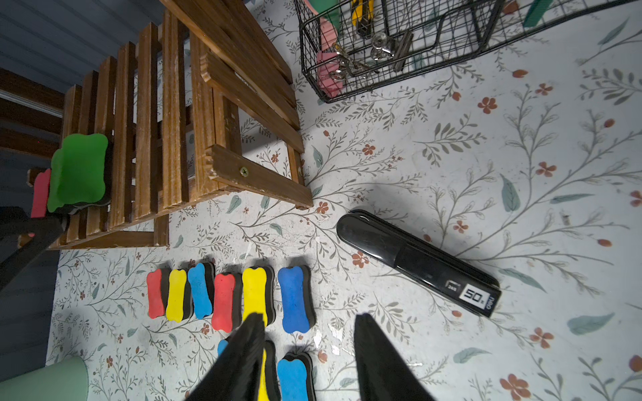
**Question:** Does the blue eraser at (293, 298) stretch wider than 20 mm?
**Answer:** yes

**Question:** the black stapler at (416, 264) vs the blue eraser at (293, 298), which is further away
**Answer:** the blue eraser

